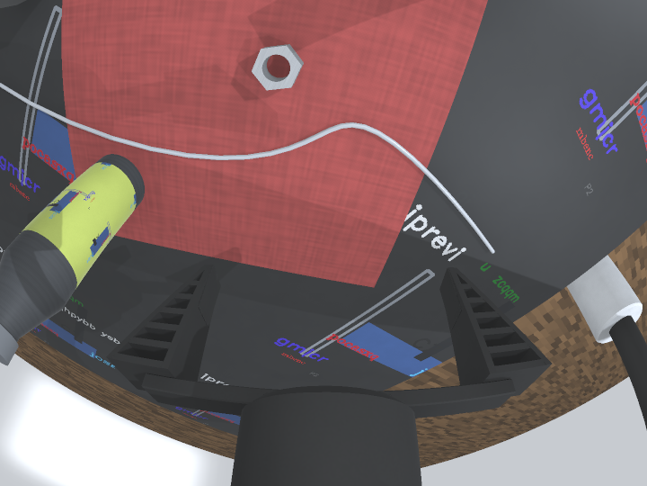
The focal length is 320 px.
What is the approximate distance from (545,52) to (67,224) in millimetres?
324

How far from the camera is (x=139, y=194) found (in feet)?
0.739

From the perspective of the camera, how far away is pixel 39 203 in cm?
24.3

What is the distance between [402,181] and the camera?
22.2 cm

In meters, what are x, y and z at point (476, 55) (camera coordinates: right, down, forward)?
(0.096, -0.118, 0.161)

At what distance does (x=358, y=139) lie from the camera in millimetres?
204

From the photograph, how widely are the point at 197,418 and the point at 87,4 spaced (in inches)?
27.83

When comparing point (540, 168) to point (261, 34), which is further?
point (540, 168)

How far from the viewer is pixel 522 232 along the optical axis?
245 mm

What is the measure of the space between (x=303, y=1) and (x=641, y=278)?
92.15 inches

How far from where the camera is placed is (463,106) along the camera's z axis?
0.605 ft

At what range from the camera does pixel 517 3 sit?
5.29 inches

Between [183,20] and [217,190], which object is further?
[217,190]

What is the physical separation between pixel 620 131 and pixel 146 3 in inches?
14.49

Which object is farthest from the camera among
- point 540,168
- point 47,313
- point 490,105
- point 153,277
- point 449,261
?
point 153,277

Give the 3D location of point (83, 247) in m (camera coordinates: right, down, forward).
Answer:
(-0.148, 0.003, 0.159)

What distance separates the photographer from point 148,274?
0.296m
